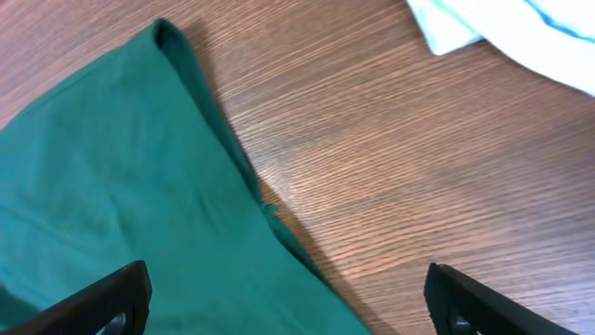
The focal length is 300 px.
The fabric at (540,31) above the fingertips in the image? yes
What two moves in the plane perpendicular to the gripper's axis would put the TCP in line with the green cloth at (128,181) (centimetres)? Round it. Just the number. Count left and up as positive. [15, -6]
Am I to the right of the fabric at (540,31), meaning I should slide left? no
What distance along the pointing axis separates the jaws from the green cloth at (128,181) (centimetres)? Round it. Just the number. 17
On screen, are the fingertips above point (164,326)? yes
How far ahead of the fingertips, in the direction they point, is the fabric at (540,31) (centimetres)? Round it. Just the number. 11
